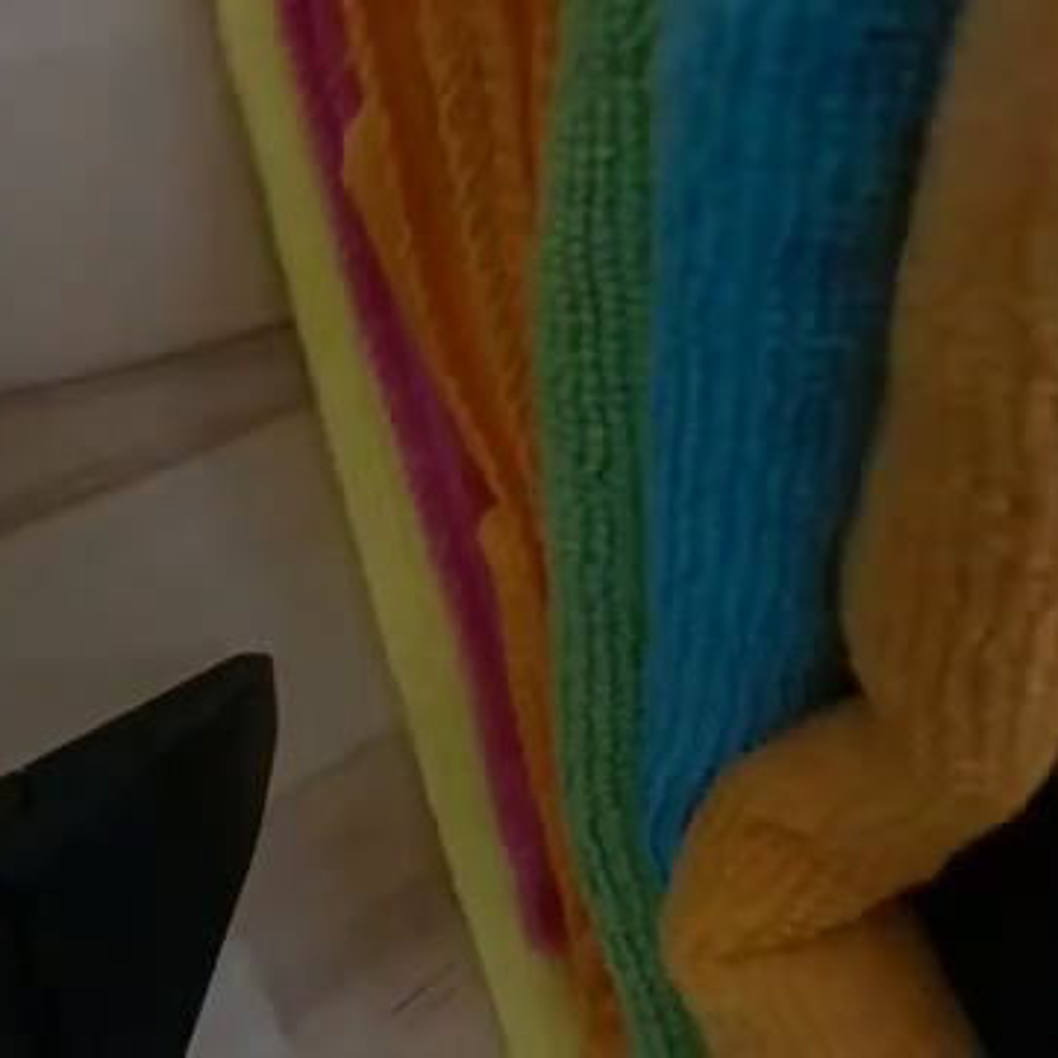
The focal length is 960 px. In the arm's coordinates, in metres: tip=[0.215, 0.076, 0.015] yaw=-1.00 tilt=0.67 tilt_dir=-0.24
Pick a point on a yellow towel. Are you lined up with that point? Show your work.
Yellow towel: pixel (409, 606)
Going straight down, the gripper lands at: (536, 700)
Gap right in the picture ≈ -0.013 m
Gap up in the picture ≈ 0.012 m
Picture right, in the arm's axes = (cos(yaw), sin(yaw)) = (cos(-1.00), sin(-1.00)) = (0.540, -0.841)
Picture up, in the arm's axes = (-sin(yaw), cos(yaw)) = (0.841, 0.540)
Move = gap right * picture right + gap up * picture up = -0.013 * (0.540, -0.841) + 0.012 * (0.841, 0.540) = (0.003, 0.017) m
Target = tip + move = (0.215, 0.076) + (0.003, 0.017) = (0.218, 0.093) m
Length of the move = sqrt(0.003^2 + 0.017^2) = 0.017 m
Lined up (within 0.02 m)? 0.017 < 0.02, so yes
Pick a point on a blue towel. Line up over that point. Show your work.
Blue towel: pixel (794, 77)
Going straight down, the gripper lands at: (536, 700)
Gap right in the picture ≈ -0.021 m (as if seen from straight overhead; perspective puts the point's pixel right of the landing spot)
Gap up in the picture ≈ 0.042 m
Picture right, in the arm's axes = (cos(yaw), sin(yaw)) = (cos(-1.00), sin(-1.00)) = (0.540, -0.841)
Picture up, in the arm's axes = (-sin(yaw), cos(yaw)) = (0.841, 0.540)
Move = gap right * picture right + gap up * picture up = -0.021 * (0.540, -0.841) + 0.042 * (0.841, 0.540) = (0.024, 0.040) m
Target = tip + move = (0.215, 0.076) + (0.024, 0.040) = (0.239, 0.116) m
Length of the move = sqrt(0.024^2 + 0.040^2) = 0.047 m
Lined up to begin with (within 0.02 m)? 0.047 >= 0.02, so no
